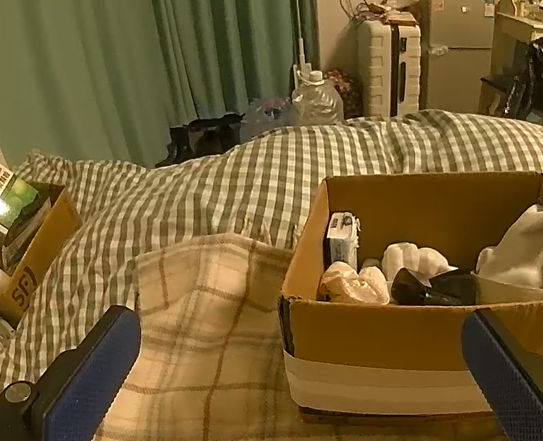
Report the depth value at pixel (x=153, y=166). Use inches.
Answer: About 74.2 inches.
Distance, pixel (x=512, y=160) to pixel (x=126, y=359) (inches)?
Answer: About 18.4 inches.
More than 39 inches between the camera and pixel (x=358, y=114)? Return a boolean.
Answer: True
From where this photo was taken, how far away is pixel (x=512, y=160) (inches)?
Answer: About 16.1 inches.
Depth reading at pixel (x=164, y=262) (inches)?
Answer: About 14.9 inches.
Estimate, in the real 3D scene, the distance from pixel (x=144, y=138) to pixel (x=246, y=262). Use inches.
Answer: About 62.7 inches.
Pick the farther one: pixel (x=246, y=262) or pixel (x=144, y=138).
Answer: Pixel (x=144, y=138).
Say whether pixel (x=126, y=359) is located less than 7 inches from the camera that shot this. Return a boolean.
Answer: True
